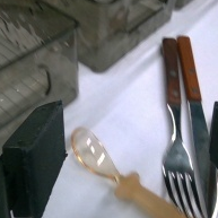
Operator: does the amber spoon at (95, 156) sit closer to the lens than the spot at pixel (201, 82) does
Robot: Yes
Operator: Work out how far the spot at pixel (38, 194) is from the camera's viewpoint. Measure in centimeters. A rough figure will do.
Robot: Roughly 7 centimeters from the viewpoint.
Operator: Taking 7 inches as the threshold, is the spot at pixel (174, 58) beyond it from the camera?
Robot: Yes
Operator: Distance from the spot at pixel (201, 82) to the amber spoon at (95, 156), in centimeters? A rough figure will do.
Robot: Best guess: 14 centimeters.
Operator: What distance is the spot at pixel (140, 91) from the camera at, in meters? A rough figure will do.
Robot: The spot at pixel (140, 91) sits about 0.24 meters away.
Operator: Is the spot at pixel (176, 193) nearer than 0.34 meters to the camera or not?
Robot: Yes
